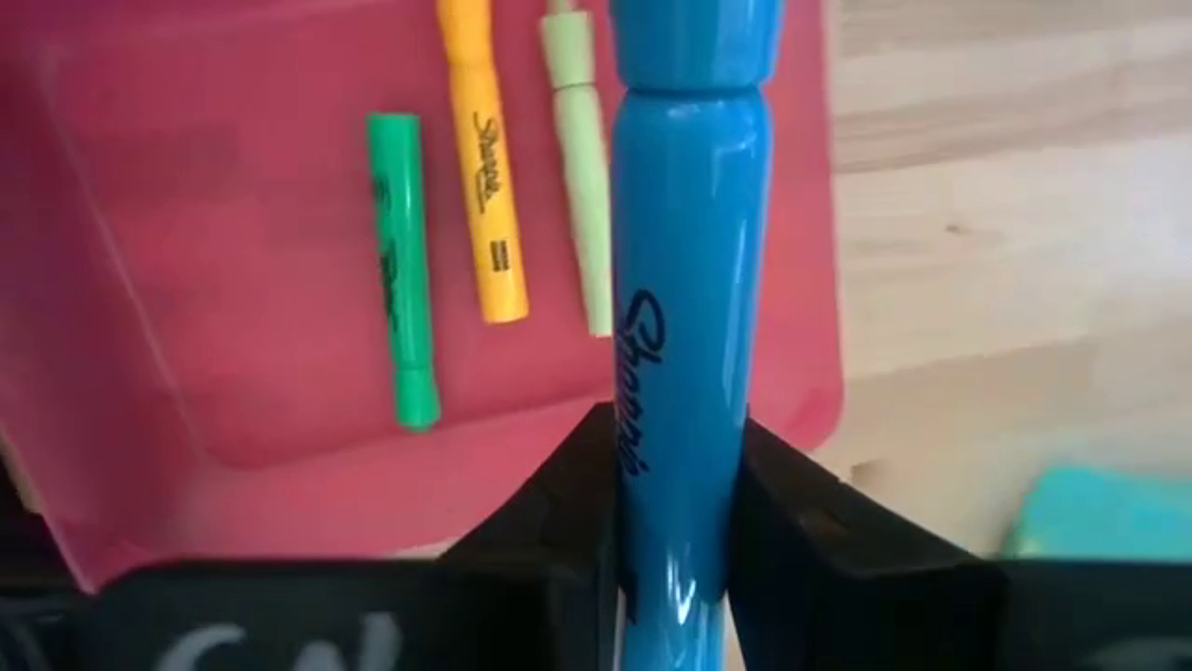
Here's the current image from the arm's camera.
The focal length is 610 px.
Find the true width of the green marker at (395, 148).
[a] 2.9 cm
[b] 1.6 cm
[b]
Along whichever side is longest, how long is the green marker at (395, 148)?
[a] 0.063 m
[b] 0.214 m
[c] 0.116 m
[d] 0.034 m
[c]
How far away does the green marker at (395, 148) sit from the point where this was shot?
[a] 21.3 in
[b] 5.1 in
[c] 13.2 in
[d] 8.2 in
[d]
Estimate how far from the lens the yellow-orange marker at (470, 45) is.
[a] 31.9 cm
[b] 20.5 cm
[b]
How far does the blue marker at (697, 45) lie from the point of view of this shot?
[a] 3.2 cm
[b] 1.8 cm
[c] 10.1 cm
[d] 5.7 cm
[d]
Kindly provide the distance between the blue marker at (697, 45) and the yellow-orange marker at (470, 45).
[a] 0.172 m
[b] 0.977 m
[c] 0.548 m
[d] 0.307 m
[a]
